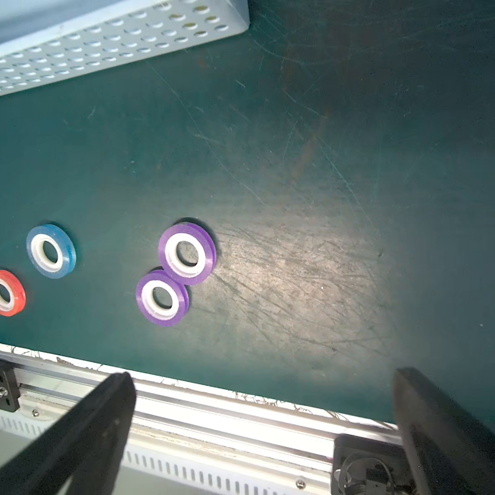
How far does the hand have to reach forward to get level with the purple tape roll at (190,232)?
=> The purple tape roll at (190,232) is 15.6 centimeters ahead.
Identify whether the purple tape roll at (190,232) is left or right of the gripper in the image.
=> Easy: left.
